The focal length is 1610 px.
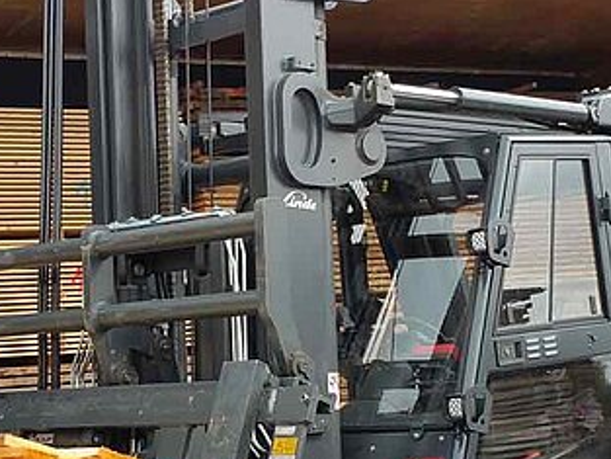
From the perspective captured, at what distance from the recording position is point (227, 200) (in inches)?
227

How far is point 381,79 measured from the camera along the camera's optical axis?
14.6 feet

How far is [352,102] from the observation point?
4569 mm

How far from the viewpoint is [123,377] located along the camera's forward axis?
473 cm

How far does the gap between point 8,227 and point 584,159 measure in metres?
4.63

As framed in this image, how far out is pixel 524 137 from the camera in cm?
499

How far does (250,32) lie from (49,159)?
0.95 m

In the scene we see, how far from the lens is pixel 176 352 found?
502 cm

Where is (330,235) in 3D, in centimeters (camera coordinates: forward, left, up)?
(462, -7, -2)

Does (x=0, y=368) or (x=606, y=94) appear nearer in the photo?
(x=606, y=94)

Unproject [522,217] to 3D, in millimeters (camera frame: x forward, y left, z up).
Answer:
(4943, -664, 36)

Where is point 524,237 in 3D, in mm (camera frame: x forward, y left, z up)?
(4931, -669, -24)

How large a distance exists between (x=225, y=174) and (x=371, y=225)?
0.51 metres

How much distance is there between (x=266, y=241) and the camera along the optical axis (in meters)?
4.30

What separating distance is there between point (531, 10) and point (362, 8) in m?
1.24

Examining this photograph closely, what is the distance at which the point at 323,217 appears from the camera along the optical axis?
14.9ft

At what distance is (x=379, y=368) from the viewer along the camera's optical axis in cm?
497

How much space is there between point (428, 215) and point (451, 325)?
1.29 ft

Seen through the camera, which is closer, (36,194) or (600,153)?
(600,153)

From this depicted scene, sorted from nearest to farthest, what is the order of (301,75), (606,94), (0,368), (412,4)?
(301,75) < (606,94) < (0,368) < (412,4)

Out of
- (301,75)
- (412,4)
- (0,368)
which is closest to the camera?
(301,75)

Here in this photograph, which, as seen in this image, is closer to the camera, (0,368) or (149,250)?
(149,250)

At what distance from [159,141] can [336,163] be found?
791mm
